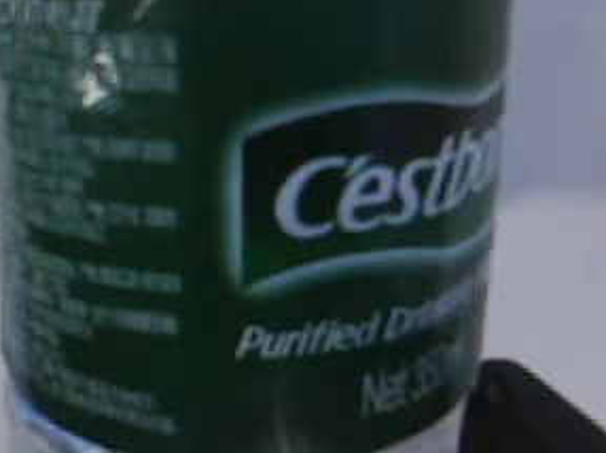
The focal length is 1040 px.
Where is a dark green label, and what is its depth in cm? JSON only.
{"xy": [248, 140], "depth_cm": 9.8}
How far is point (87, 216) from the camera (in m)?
0.104
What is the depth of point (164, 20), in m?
0.096
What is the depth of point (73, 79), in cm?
10.1
